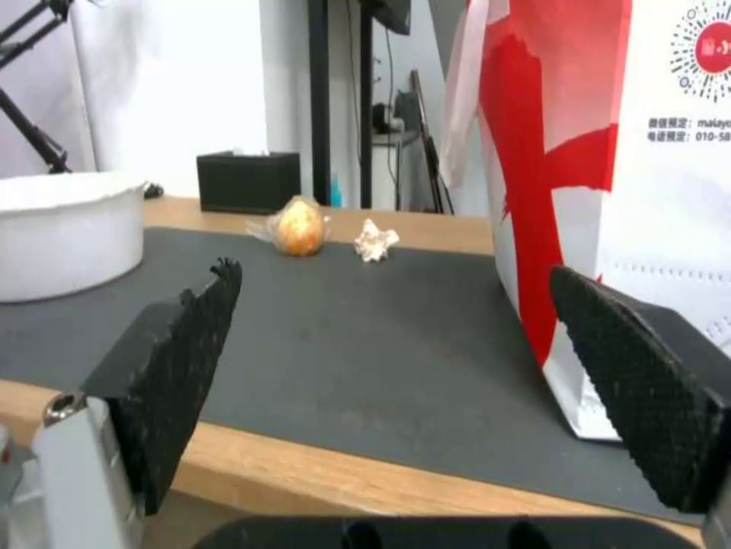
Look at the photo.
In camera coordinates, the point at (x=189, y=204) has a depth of 0.93 metres.
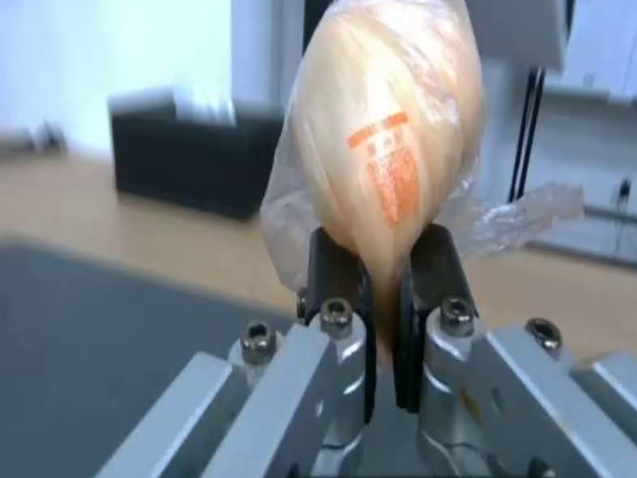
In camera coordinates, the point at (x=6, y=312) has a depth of 0.33 metres.
